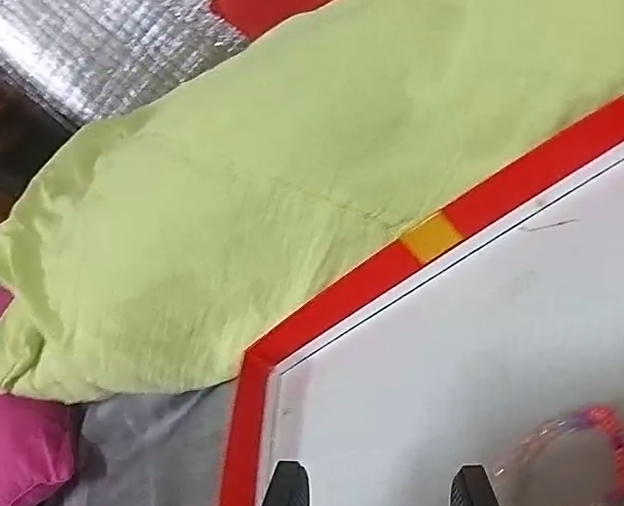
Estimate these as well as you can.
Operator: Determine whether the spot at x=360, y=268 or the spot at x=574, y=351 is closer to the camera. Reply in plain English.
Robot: Between the spot at x=360, y=268 and the spot at x=574, y=351, the one more in the foreground is the spot at x=574, y=351.
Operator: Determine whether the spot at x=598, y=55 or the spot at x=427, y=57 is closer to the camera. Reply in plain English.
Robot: Between the spot at x=598, y=55 and the spot at x=427, y=57, the one more in the foreground is the spot at x=598, y=55.
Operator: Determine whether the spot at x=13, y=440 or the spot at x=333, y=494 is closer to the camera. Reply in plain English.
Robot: Between the spot at x=13, y=440 and the spot at x=333, y=494, the one more in the foreground is the spot at x=333, y=494.
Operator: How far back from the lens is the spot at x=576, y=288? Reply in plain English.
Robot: The estimated depth of the spot at x=576, y=288 from the camera is 8.2 inches.
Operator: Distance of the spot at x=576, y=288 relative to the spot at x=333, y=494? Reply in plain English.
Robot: The spot at x=333, y=494 and the spot at x=576, y=288 are 5.7 inches apart.
